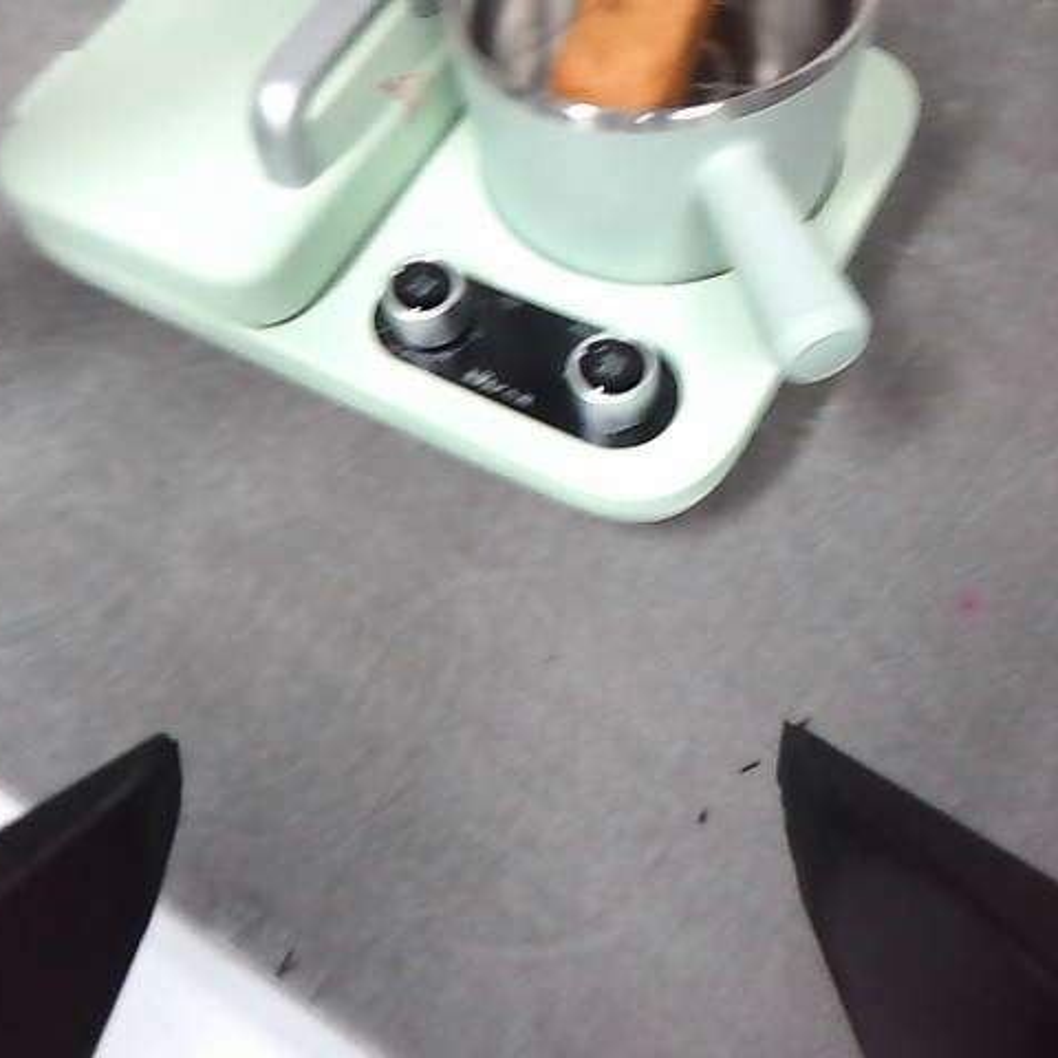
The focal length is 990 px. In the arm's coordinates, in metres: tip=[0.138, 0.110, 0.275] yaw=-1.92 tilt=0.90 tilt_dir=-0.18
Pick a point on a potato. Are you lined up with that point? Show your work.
Potato: pixel (633, 49)
Spot straight below the gripper: (620, 977)
Error right in the picture ≈ 0.030 m
Error up in the picture ≈ 0.289 m
Picture right, in the arm's axes = (cos(yaw), sin(yaw)) = (cos(-1.92), sin(-1.92)) = (-0.342, -0.940)
Picture up, in the arm's axes = (-sin(yaw), cos(yaw)) = (0.940, -0.342)
Move = error right × picture right + error up × picture up = 0.030 × (-0.342, -0.940) + 0.289 × (0.940, -0.342) = (0.261, -0.127) m
Target = tip + move = (0.138, 0.110) + (0.261, -0.127) = (0.399, -0.017) m
Distance to move = √(0.261² + (-0.127)²) = 0.290 m
Lined up (within 0.02 m)? 0.290 ≥ 0.02, so no
